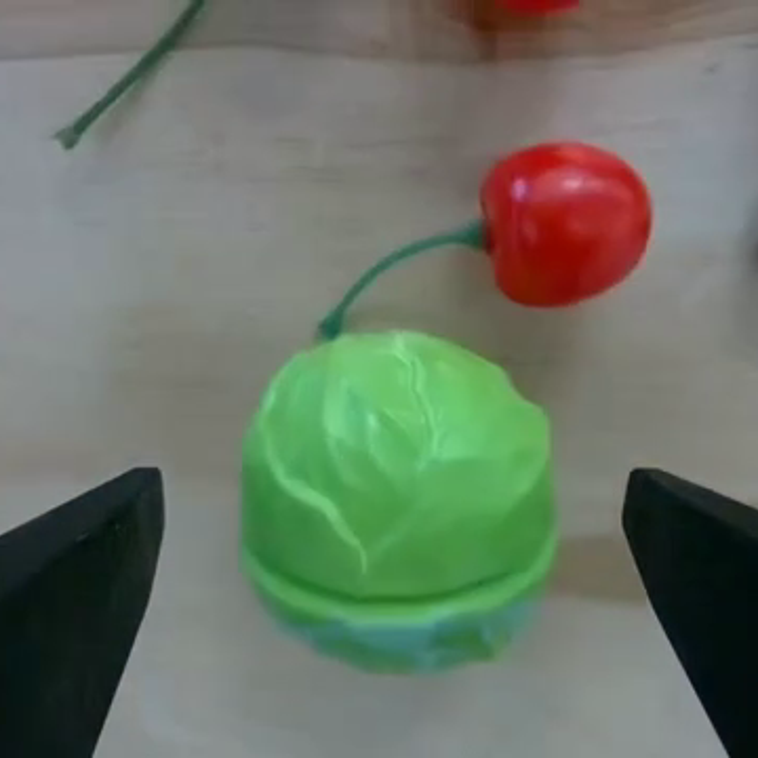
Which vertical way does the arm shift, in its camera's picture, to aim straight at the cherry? up
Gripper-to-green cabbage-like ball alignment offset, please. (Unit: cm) left by 0.4 cm, then up by 1.1 cm
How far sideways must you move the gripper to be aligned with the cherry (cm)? right by 2.2 cm
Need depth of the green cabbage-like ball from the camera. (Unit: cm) roughly 9.0 cm
